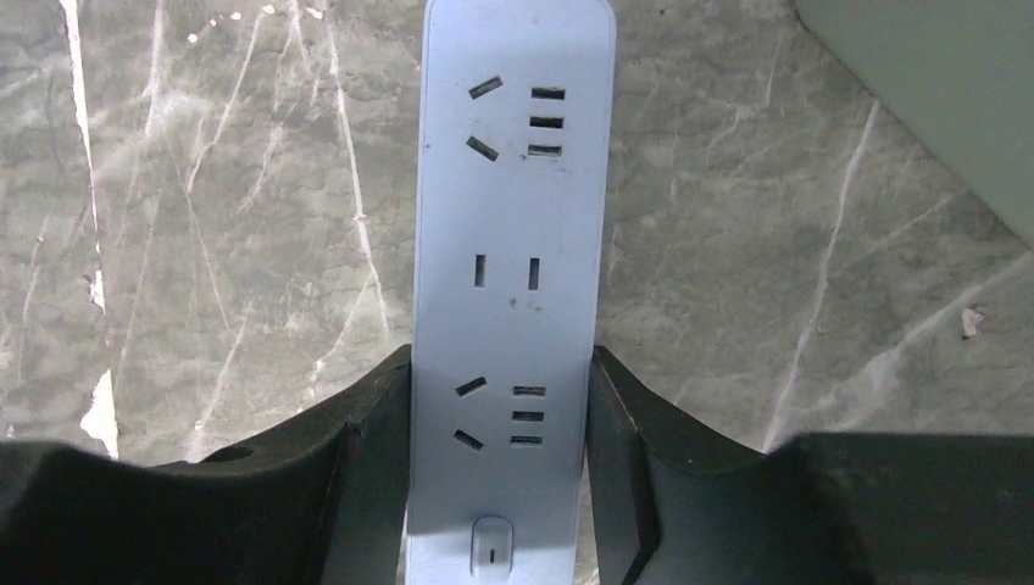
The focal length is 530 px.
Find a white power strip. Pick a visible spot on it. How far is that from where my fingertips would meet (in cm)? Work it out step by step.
Where the fingertips would meet: pixel (506, 356), depth: about 14.9 cm
White power strip: pixel (518, 54), depth: about 11.7 cm
Forward = object depth - fingertip depth = 11.7 - 14.9 = -3.2 cm
Right of the fingertips: about 0.4 cm
Down from the fingertips: about -7.1 cm
Total distance = sqrt(forward^2 + right^2 + down^2) = sqrt((-3.2)^2 + 0.4^2 + (-7.1)^2) = 7.8 cm
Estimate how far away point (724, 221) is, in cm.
15.4
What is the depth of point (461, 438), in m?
0.129
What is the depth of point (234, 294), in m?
0.151
